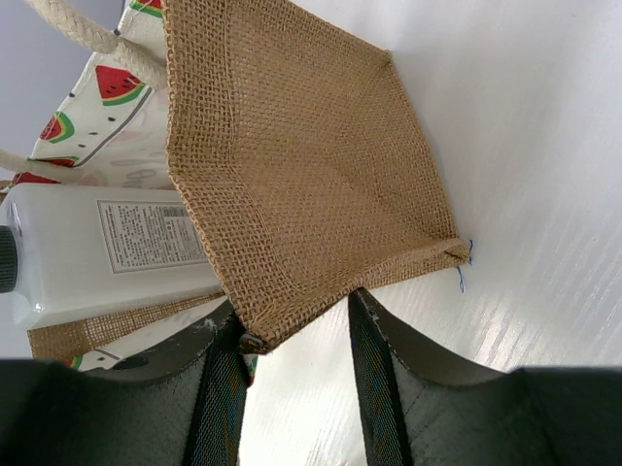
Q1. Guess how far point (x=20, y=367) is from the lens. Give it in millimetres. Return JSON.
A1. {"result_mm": 34}

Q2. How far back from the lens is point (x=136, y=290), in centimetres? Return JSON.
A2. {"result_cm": 22.9}

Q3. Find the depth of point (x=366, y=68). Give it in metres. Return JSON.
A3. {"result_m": 0.211}

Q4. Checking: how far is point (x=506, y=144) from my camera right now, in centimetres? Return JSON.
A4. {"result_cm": 20.0}

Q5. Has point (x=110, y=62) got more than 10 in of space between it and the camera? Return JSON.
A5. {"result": false}

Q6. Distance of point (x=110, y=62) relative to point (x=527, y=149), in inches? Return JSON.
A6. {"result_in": 7.9}

